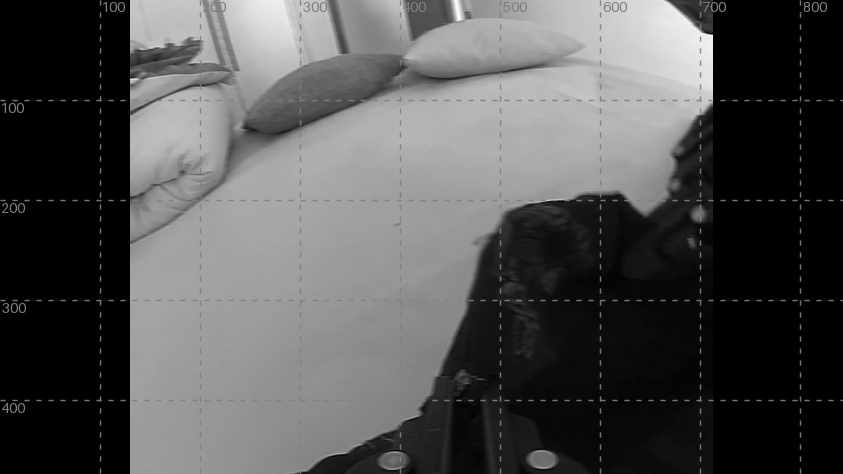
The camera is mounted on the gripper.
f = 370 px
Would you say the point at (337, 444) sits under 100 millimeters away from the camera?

No

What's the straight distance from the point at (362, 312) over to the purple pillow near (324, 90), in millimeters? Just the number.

671

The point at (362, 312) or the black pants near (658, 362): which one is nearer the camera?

black pants near (658, 362)

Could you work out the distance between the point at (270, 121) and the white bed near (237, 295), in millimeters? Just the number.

558

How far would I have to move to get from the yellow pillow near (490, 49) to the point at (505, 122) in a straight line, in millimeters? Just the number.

329

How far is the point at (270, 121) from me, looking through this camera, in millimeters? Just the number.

781

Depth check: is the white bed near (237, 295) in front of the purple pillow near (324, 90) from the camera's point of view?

Yes

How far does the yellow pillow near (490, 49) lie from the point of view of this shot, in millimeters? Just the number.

769

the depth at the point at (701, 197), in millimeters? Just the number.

139

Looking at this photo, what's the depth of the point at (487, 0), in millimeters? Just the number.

2362

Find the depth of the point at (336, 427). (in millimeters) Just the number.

216

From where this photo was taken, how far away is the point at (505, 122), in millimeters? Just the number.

561

